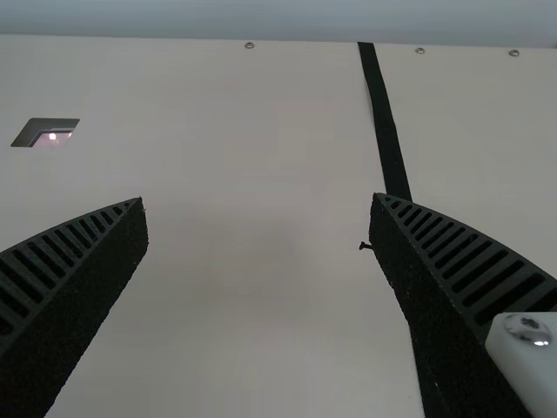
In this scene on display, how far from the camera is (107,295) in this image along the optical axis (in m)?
0.095

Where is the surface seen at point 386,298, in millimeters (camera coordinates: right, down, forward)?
(90, 75, 286)

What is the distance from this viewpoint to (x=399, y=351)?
26.1 cm

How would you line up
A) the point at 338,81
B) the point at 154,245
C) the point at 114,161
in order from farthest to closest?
the point at 338,81, the point at 114,161, the point at 154,245

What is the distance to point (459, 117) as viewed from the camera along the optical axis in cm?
42.5

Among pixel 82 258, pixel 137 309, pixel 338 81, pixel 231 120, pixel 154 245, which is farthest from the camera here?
pixel 338 81

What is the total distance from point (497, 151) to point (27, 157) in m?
0.534

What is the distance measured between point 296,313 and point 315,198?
121mm

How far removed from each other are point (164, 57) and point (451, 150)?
413 millimetres

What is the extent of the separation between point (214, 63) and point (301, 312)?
15.01 inches

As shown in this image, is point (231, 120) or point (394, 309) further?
point (231, 120)

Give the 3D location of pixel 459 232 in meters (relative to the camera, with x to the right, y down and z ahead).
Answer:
(0.047, 0.006, 0.089)

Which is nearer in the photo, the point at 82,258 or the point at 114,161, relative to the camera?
the point at 82,258

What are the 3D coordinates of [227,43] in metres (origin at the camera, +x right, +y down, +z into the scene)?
(-0.080, -0.255, 0.527)

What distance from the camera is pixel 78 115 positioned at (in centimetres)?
42.3

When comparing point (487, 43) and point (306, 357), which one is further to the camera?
point (487, 43)

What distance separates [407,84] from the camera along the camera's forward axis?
465 millimetres

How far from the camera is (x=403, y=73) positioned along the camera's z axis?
48.1 cm

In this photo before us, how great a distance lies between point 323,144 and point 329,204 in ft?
0.279

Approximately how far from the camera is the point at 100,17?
0.549m

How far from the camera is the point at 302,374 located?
0.824 ft

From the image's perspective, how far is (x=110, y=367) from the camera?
25.3 centimetres

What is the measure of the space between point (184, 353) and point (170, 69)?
0.392 meters
